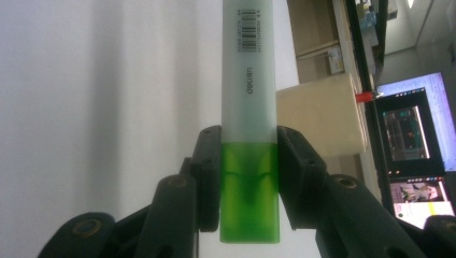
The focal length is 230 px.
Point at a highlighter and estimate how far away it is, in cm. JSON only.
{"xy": [248, 204], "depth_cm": 7.6}
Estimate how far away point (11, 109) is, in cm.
9.4
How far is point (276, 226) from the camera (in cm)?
7.7
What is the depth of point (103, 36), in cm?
13.4
